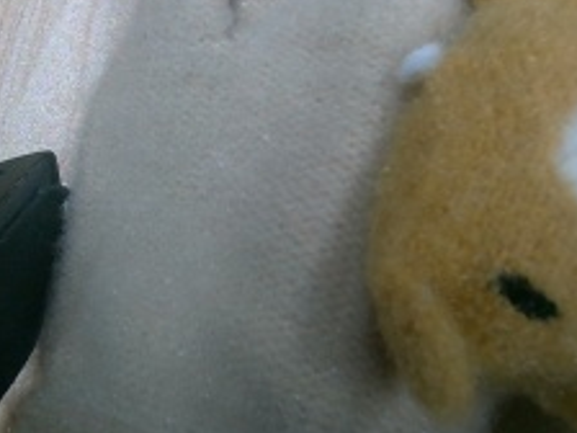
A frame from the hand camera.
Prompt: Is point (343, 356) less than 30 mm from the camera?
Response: No

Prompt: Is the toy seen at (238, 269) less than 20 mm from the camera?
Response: No

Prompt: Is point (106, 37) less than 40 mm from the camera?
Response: No

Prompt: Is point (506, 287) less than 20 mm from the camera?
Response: No

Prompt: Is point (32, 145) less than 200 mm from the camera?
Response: Yes

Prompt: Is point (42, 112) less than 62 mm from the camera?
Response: No

